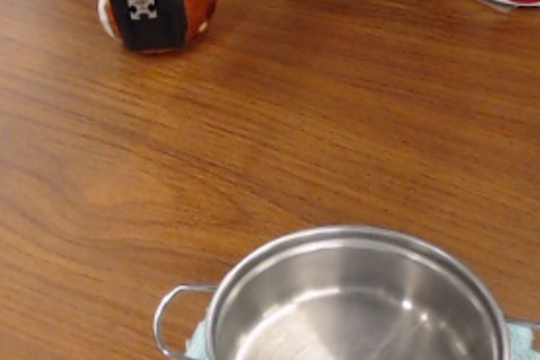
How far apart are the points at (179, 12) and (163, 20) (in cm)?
1.6
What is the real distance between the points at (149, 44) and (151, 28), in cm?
0.9
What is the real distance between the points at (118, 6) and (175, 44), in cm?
3.8
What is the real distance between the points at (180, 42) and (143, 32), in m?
0.016
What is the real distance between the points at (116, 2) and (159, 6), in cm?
1.7
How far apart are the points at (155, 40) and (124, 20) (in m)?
0.024
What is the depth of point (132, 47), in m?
0.497
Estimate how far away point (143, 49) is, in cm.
50.5
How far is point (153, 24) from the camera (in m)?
0.494
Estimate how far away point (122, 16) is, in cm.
47.7
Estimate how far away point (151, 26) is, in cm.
49.5
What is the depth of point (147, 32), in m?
0.497
